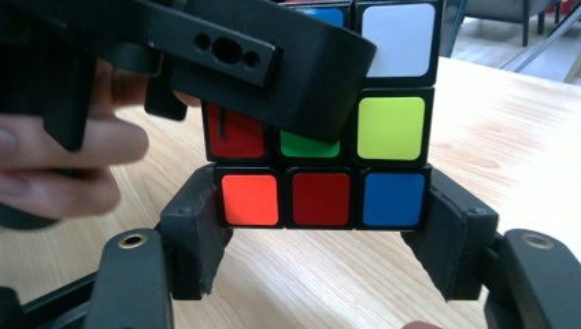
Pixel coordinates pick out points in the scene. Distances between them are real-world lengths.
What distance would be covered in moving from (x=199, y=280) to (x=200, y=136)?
0.833ft

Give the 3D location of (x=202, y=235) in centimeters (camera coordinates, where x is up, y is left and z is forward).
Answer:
(-1.7, 2.1, 7.1)

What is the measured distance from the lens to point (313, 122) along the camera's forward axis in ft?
0.214

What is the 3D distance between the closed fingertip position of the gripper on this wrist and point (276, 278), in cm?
8.9

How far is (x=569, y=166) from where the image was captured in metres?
0.249

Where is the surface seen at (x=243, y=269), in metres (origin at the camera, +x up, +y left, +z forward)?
(-0.064, 0.028, 0.183)

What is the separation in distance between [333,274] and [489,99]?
311mm

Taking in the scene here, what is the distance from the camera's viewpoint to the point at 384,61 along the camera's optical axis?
0.215 ft

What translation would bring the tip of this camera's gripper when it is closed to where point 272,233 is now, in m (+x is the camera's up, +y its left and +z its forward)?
(-0.039, 0.021, 0.092)

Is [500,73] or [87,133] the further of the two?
[500,73]

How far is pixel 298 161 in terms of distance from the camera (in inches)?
3.00

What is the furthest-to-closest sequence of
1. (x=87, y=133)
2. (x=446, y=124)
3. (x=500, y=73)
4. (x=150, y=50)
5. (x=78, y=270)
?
(x=500, y=73) → (x=446, y=124) → (x=78, y=270) → (x=87, y=133) → (x=150, y=50)

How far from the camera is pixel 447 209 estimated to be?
7.2cm

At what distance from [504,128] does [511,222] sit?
0.140m

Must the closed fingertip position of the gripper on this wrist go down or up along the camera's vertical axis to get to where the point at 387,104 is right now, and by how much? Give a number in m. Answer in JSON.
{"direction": "up", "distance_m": 0.022}

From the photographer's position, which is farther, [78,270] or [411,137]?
[78,270]

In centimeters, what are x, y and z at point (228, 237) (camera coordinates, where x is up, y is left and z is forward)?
(-2.3, 1.9, 9.3)

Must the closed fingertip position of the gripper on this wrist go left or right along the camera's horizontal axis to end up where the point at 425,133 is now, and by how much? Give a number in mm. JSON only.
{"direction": "right", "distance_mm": 23}

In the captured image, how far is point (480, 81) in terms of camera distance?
394 mm

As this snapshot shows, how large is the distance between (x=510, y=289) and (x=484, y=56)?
9.438ft

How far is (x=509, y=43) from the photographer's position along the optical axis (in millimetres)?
2601

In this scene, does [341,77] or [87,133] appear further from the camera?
[87,133]

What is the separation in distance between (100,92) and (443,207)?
141 millimetres

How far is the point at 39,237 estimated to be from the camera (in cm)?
20.8

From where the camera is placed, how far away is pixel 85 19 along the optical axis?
0.181ft

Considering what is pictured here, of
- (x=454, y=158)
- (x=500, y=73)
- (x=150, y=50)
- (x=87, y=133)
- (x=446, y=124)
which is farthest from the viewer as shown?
(x=500, y=73)

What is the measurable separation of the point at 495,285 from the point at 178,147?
28.0cm
